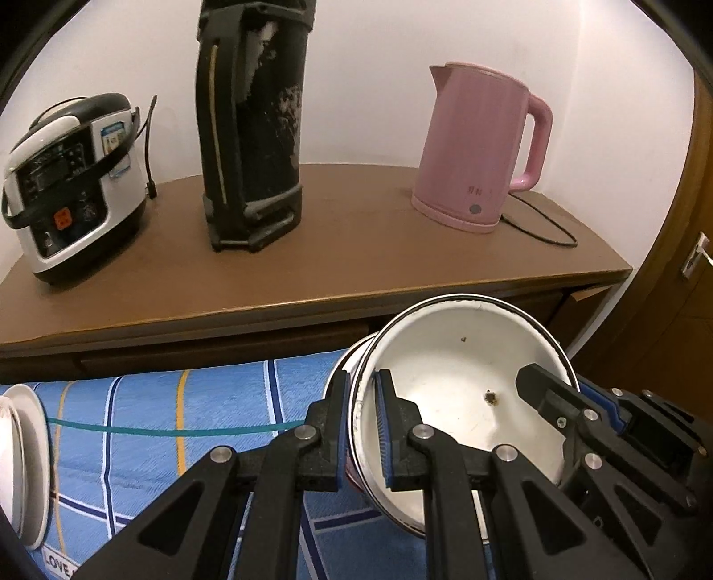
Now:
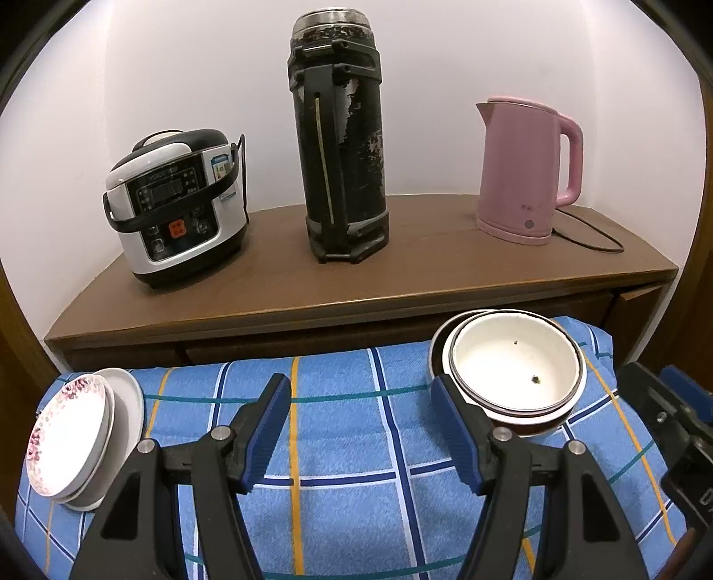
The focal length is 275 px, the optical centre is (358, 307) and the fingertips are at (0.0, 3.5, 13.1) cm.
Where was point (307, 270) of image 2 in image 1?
[201, 260]
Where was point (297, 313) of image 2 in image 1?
[180, 323]
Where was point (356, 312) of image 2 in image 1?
[247, 321]
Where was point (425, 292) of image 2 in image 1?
[329, 297]
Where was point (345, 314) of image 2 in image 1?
[235, 324]
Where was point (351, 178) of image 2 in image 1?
[255, 144]
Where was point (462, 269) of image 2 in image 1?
[386, 262]
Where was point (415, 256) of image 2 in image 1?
[330, 242]
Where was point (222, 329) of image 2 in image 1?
[110, 339]
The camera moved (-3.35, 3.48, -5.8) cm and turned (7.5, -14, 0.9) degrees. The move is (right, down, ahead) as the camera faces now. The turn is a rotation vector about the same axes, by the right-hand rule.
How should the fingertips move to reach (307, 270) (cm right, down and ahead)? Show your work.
Match in image 1: (201, 260)
Lens distortion: too large to triangulate
Estimated depth ≈ 32.8 cm
Right of the camera = (x - centre x) · depth / focal length = (307 - 358) · 32.8 / 275 = -6.1 cm
Down from the camera = (y - centre y) · depth / focal length = (270 - 307) · 32.8 / 275 = -4.4 cm
Offset = (right, down, depth) - fingertips = (-6.1, -4.4, 32.8) - (0.0, 3.5, 13.1) = (-6.1, -7.9, 19.7) cm
Between the fingers? no
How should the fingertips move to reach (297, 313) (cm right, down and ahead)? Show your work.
Match in image 1: (180, 323)
Lens distortion: large, but it mostly cancels out here
Without the rotation = (180, 323) rotated by (-7.5, 14, -0.9) degrees = (262, 358)
Shift in y = 358 - 313 = 45 px
Pixels from centre = 358 - 307 = 51 px
Depth = (focal length · move down - pixels from centre · move ahead) / shift = (275 · 3.48 - 51 · (-5.8)) / 45 = (957 - (-295.8)) / 45 = 1252.8 / 45 = 27.8 cm
Right of the camera ≈ -6.4 cm
Down from the camera ≈ 0.6 cm
Offset = (right, down, depth) - fingertips = (-6.4, 0.6, 27.8) - (0.0, 3.5, 13.1) = (-6.4, -2.9, 14.7) cm
Between the fingers? no
